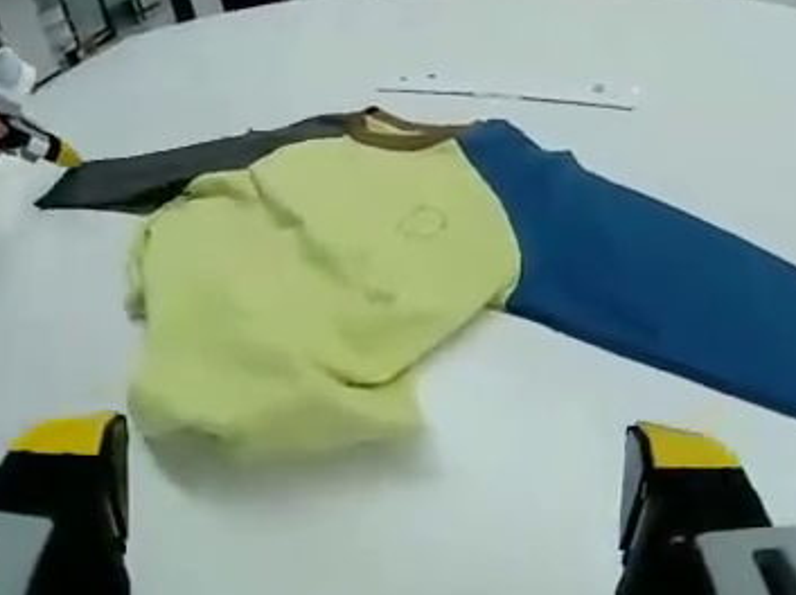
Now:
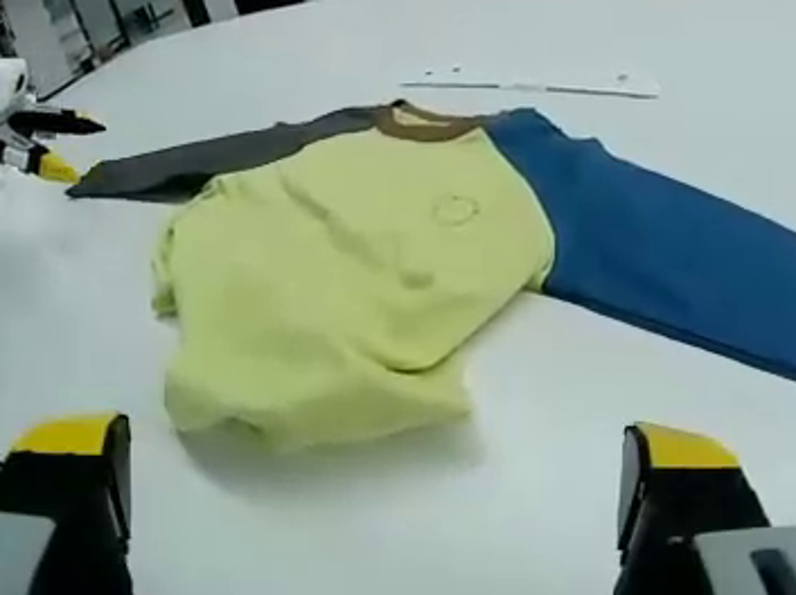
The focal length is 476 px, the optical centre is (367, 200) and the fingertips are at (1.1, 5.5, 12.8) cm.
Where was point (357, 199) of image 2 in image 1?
[327, 209]
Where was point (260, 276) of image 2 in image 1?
[228, 284]
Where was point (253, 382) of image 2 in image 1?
[214, 390]
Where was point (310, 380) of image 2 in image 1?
[269, 391]
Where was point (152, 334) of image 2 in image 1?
[124, 337]
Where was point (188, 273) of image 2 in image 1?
[159, 278]
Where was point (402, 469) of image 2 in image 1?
[359, 482]
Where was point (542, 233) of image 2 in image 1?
[508, 249]
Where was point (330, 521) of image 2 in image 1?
[289, 529]
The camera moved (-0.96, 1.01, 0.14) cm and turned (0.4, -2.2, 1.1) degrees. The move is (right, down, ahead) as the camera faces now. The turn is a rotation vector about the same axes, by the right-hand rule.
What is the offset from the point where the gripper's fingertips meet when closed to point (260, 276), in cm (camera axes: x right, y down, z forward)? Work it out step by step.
In image 1: (228, 284)
Lens distortion: too large to triangulate
Depth ≈ 32.0 cm
Right of the camera ≈ -7.4 cm
Down from the camera ≈ 5.2 cm
From the fingertips = (right, down, depth) - fingertips = (-7.4, 5.2, 32.0) - (1.1, 5.5, 12.8) = (-8.5, -0.3, 19.2) cm
Would the fingertips close on that exact spot? no
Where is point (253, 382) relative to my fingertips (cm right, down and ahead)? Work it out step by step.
In image 1: (214, 390)
Lens distortion: too large to triangulate
Depth ≈ 19.3 cm
Right of the camera ≈ -5.0 cm
Down from the camera ≈ 7.9 cm
From the fingertips = (right, down, depth) - fingertips = (-5.0, 7.9, 19.3) - (1.1, 5.5, 12.8) = (-6.1, 2.4, 6.5) cm
Would the fingertips close on that exact spot? no
